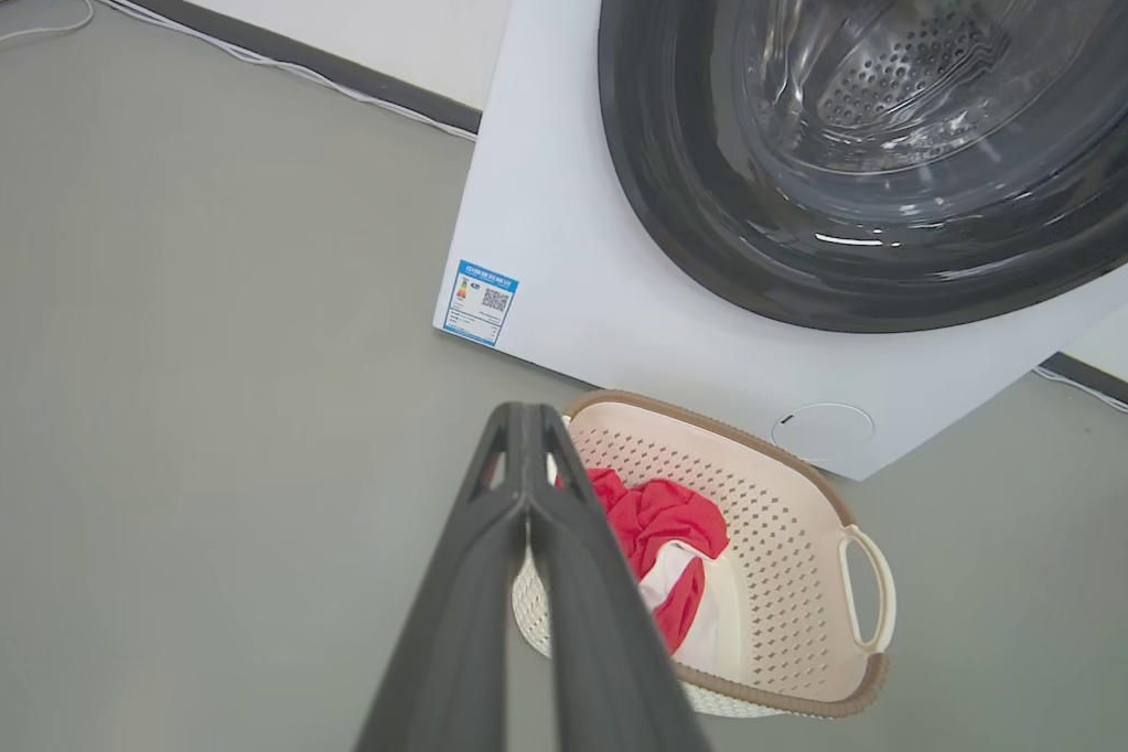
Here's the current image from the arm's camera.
<question>How much is the width of the blue-edged white label located at (484, 290), in m?</question>
<answer>0.067 m</answer>
<question>Could you check which is nearer to the camera, the basket located at (797, 662) or the blue-edged white label located at (484, 290)?</question>
<answer>The basket</answer>
<question>If I'm looking through this camera, how far away is the white washer located at (567, 290), in m?</question>
<answer>0.570 m</answer>
